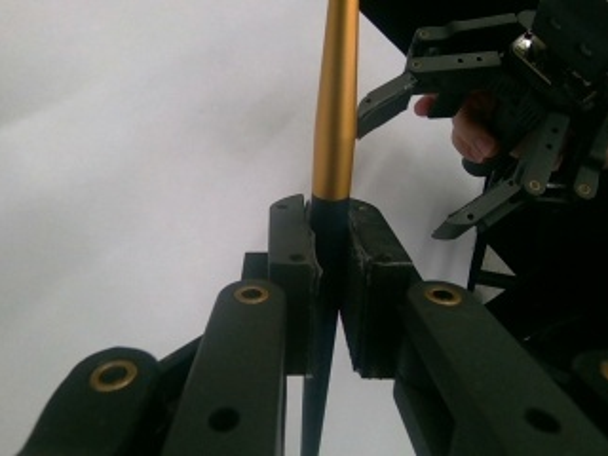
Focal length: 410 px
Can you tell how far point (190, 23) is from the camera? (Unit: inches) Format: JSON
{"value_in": 11.3}

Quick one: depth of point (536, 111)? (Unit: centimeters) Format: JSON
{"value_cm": 21.6}

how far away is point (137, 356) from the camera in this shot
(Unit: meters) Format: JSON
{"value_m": 0.059}

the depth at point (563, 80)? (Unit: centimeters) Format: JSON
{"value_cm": 21.1}

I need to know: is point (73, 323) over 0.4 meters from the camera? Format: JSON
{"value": false}

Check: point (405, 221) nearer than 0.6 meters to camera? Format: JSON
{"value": true}

